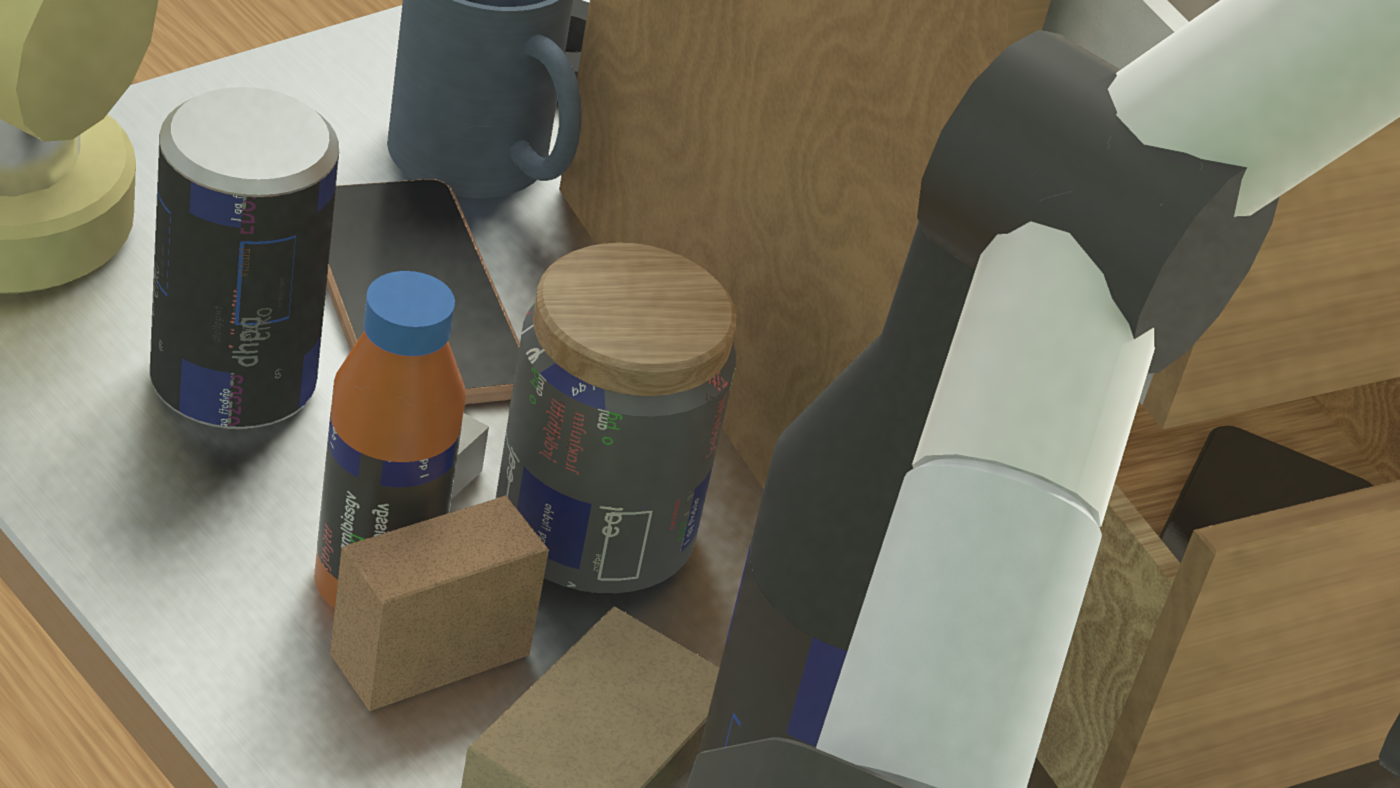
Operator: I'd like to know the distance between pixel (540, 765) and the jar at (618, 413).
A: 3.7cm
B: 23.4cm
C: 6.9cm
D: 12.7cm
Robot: D: 12.7cm
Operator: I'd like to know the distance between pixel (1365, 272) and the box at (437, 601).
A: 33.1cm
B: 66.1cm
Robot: A: 33.1cm
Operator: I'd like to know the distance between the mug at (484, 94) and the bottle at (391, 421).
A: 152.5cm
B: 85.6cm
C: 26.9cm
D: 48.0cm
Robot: C: 26.9cm
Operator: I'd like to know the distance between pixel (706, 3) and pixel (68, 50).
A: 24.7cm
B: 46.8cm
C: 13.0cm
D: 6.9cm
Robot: A: 24.7cm
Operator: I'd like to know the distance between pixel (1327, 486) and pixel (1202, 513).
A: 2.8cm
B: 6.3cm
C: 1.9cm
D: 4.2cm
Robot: B: 6.3cm
